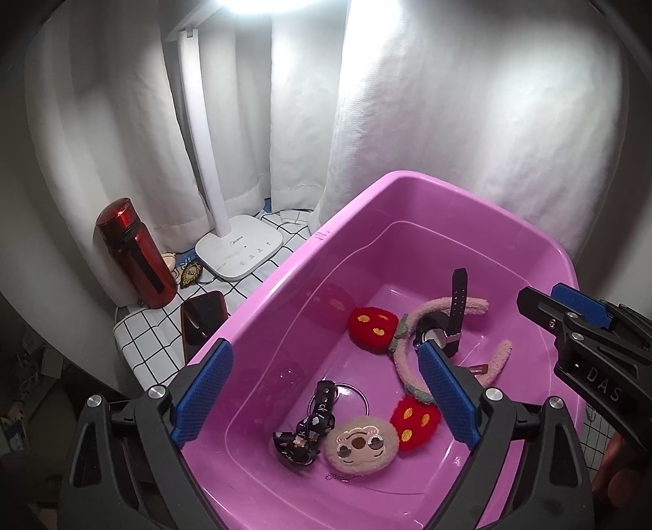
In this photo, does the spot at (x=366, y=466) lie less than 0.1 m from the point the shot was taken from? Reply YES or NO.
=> NO
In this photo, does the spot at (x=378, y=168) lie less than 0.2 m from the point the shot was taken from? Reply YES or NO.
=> NO
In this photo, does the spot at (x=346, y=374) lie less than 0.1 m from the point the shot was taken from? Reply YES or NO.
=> NO
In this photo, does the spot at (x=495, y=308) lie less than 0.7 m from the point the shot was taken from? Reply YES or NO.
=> YES
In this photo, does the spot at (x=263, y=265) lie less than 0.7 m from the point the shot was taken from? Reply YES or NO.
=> YES
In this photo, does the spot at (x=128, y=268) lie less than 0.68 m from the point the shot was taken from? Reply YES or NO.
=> YES
